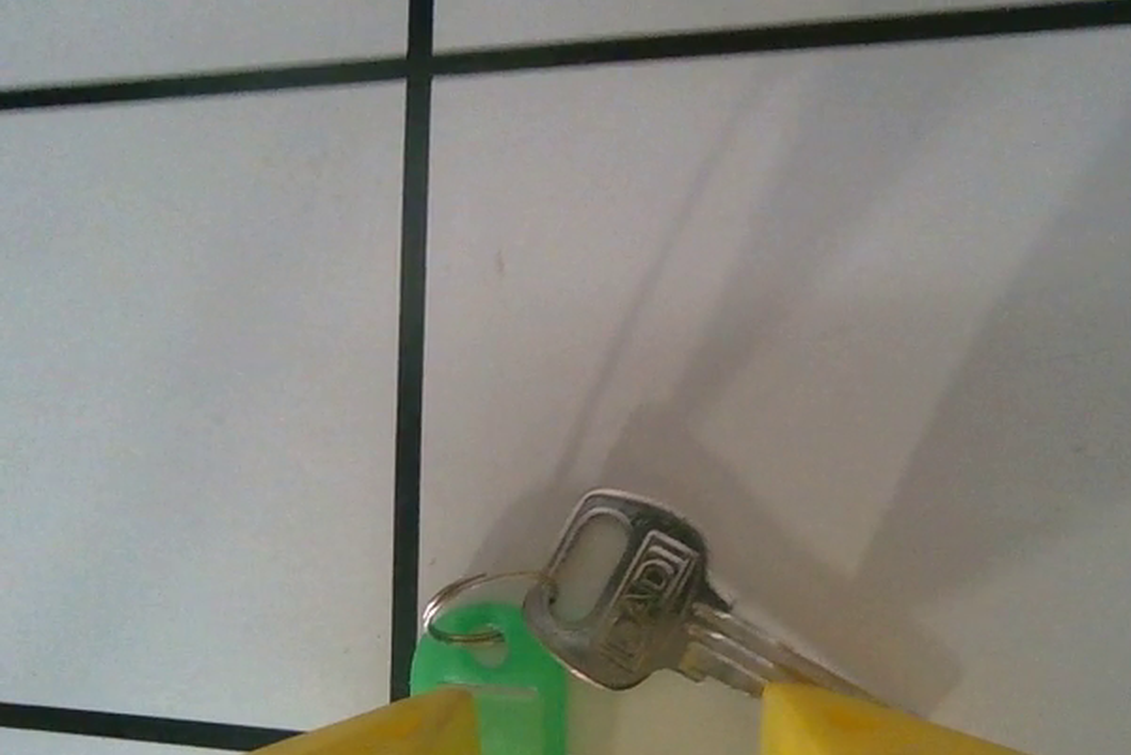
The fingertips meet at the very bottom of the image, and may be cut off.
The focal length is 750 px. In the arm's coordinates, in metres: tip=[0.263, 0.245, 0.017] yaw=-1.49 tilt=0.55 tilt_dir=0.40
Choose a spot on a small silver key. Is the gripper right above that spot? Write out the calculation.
Small silver key: at (659, 616)
Where the gripper would land: (627, 709)
Gap right in the picture: about 0.005 m
Gap up in the picture: about 0.013 m
Picture right, in the arm's axes = (cos(yaw), sin(yaw)) = (cos(-1.49), sin(-1.49)) = (0.081, -0.997)
Picture up, in the arm's axes = (-sin(yaw), cos(yaw)) = (0.997, 0.081)
Move = gap right * picture right + gap up * picture up = 0.005 * (0.081, -0.997) + 0.013 * (0.997, 0.081) = (0.013, -0.004) m
New position = tip + move = (0.263, 0.245) + (0.013, -0.004) = (0.276, 0.241) m
Length of the move = sqrt(0.013^2 + (-0.004)^2) = 0.014 m
Lined up (within 0.02 m)? 0.014 < 0.02, so yes
